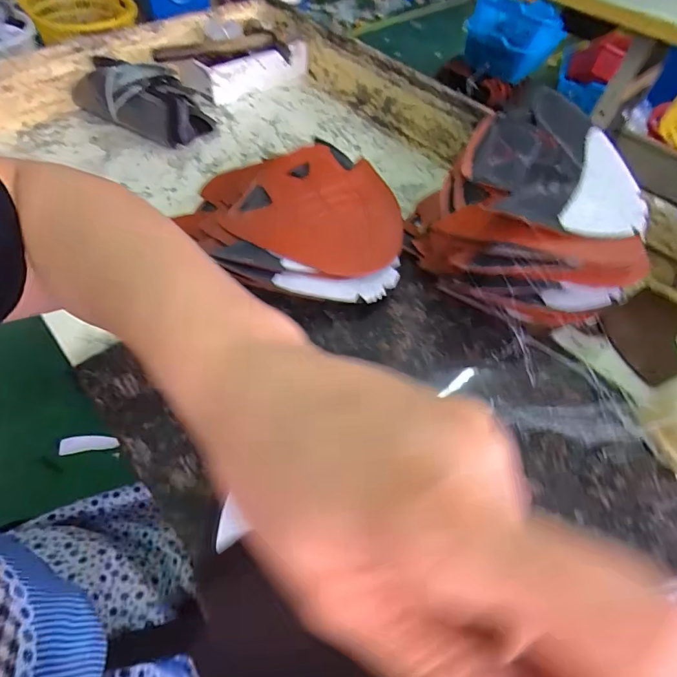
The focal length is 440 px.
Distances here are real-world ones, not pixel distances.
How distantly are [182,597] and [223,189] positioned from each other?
42.6 cm

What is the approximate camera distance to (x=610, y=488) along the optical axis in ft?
1.11

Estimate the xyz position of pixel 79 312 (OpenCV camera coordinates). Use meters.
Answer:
(-0.144, -0.015, 0.245)

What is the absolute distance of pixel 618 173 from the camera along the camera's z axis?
1.395 feet

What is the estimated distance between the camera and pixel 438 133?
646 mm

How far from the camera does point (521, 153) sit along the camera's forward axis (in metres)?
0.43

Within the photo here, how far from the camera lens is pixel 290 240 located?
1.590ft

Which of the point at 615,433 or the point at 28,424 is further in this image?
the point at 28,424

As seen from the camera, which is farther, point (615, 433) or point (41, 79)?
point (41, 79)

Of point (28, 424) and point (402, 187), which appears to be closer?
point (402, 187)

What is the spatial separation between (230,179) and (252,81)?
0.25 meters

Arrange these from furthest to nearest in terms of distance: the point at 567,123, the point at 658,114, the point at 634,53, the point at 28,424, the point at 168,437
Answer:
the point at 658,114 > the point at 634,53 > the point at 28,424 > the point at 567,123 > the point at 168,437

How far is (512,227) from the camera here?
38.2 cm

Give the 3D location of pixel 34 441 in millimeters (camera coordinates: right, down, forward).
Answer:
(-812, 275, 1177)

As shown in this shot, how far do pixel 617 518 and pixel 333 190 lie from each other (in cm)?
38.0

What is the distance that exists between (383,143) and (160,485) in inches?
21.42

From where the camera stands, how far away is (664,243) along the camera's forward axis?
1.519ft

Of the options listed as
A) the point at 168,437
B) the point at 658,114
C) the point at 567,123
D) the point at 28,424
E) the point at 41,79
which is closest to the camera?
the point at 168,437

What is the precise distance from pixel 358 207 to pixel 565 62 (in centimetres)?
248.4

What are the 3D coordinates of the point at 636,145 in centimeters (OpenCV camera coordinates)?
(97.2, -62.9, 143.8)

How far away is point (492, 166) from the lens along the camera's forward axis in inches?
16.97

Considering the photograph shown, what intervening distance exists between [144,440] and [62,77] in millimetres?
572

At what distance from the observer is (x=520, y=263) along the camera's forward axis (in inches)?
14.51
